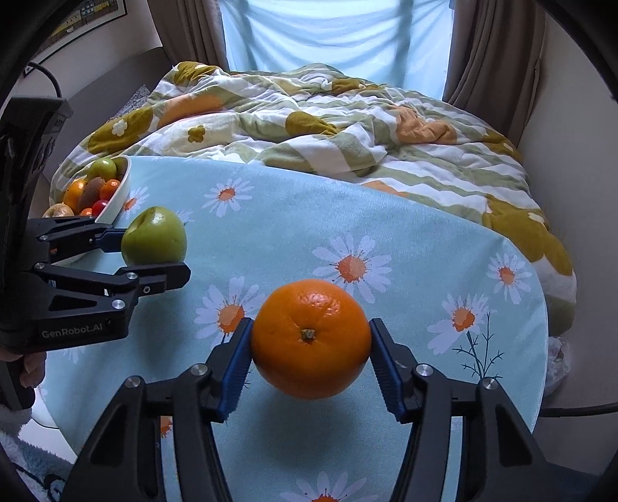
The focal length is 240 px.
### What's the distance to the surface at [348, 368] from the camera position? Report lengths in cm.
9.2 centimetres.

### What's the distance to the surface at [505, 201] from the camera position? Report lengths in cm.
39.2 centimetres.

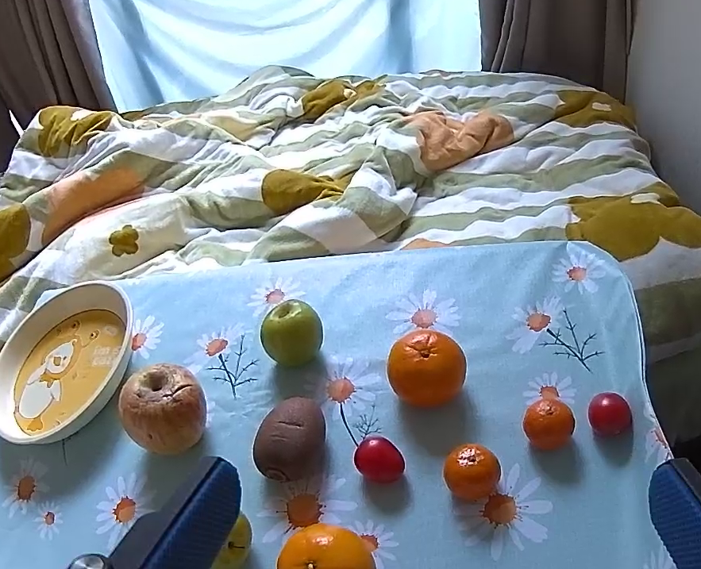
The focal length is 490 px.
### What's the distance to the surface at [266, 418] from the camera position? Report lengths in cm.
34.2 centimetres.

### What's the distance to the surface at [328, 351] from the camera position? Report lengths in cm.
41.3 centimetres.

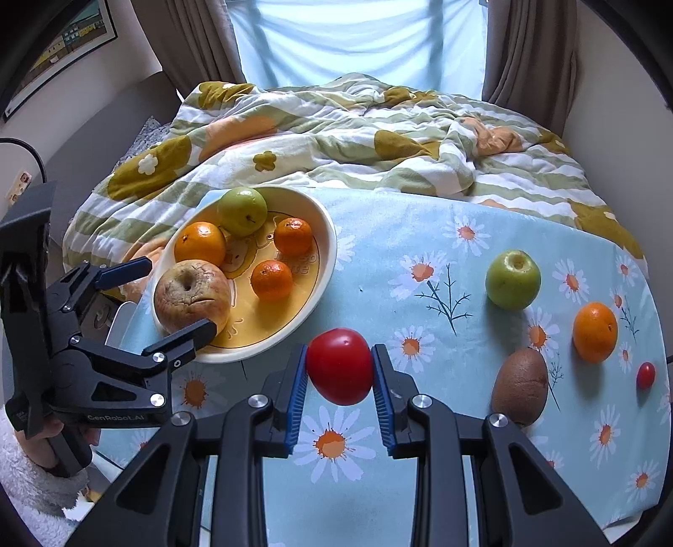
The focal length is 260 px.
### What's the distance to the surface at [349, 428] from the camera position? Report lengths in cm.
17.7 centimetres.

### What's the distance to the surface at [538, 234] from the camera position? Report lengths in cm.
24.0 centimetres.

